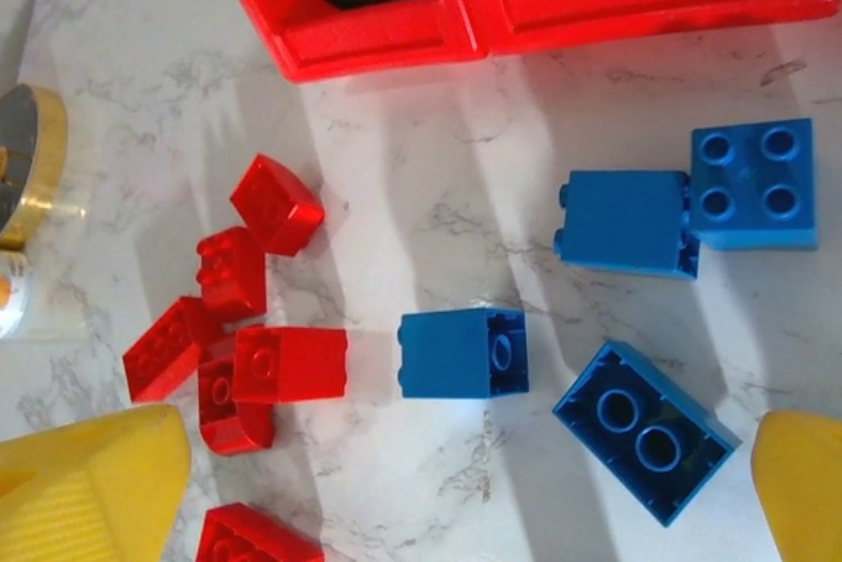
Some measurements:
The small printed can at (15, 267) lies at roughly 18.6 inches from the camera.
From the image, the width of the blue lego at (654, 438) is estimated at 1.3 inches.
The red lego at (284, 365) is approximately 1.2 inches in width.
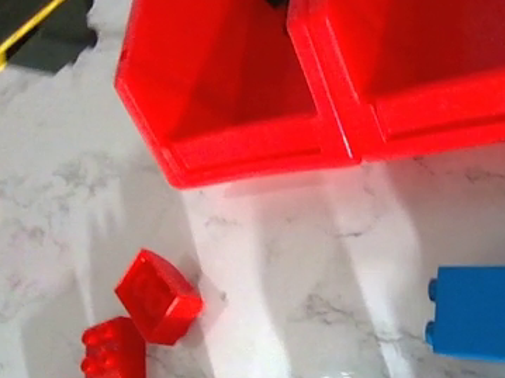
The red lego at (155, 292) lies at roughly 11.9 inches from the camera.
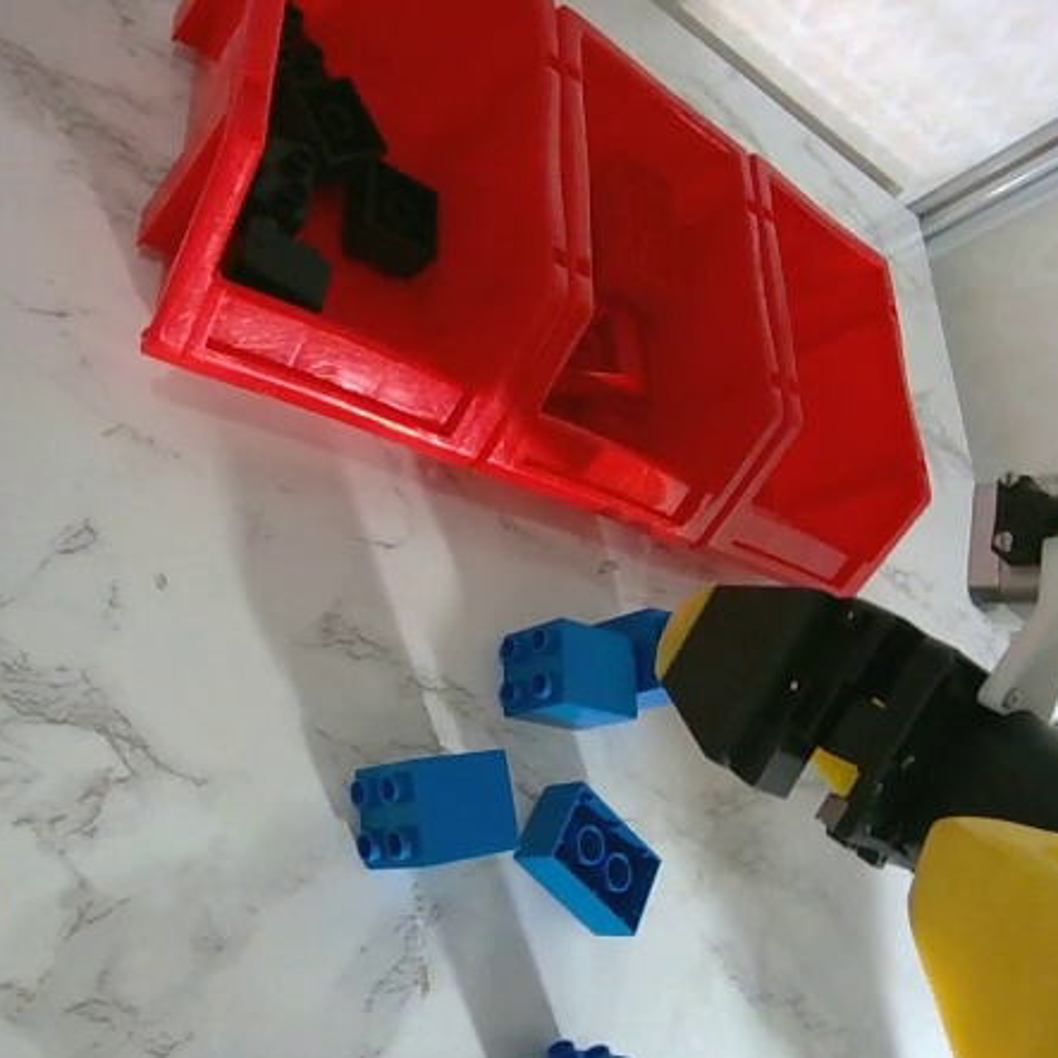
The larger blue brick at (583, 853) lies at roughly 13.1 inches from the camera.
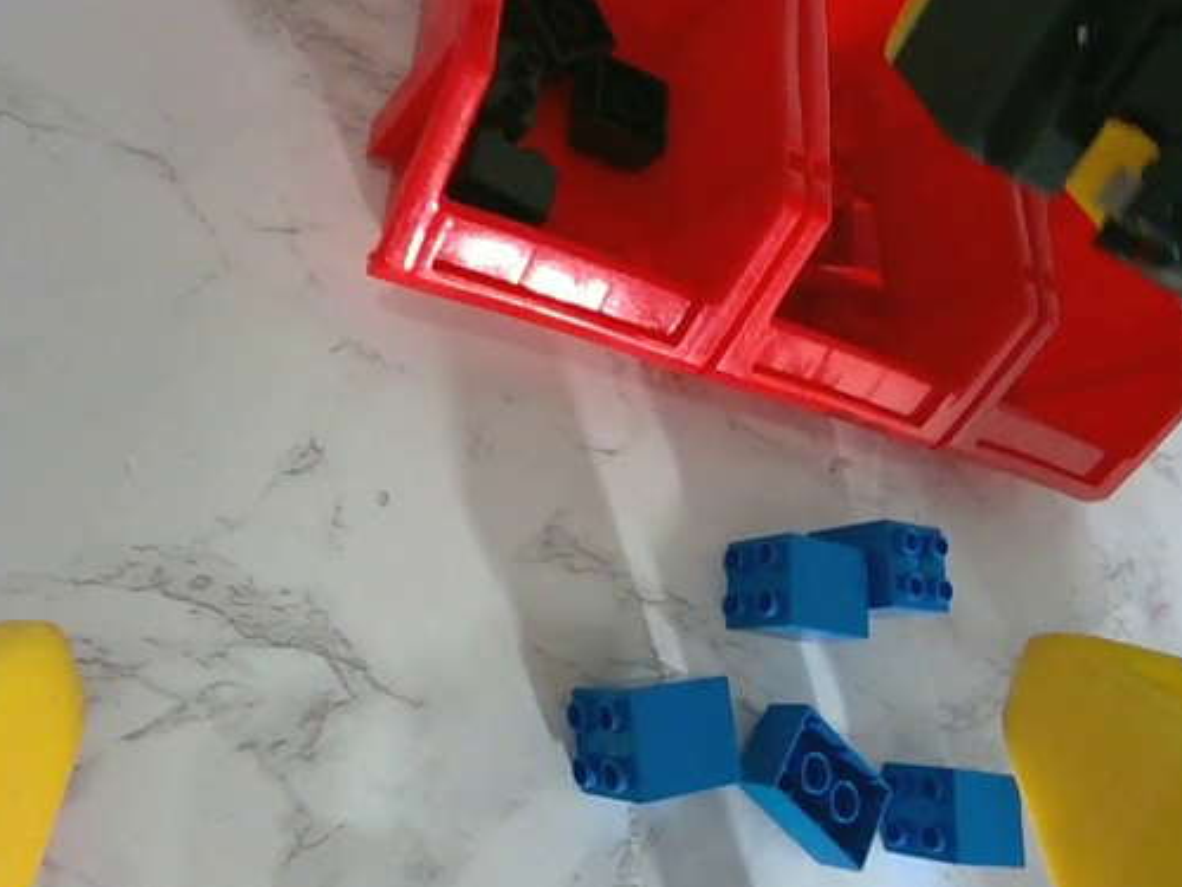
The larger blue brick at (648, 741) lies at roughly 10.5 inches from the camera.
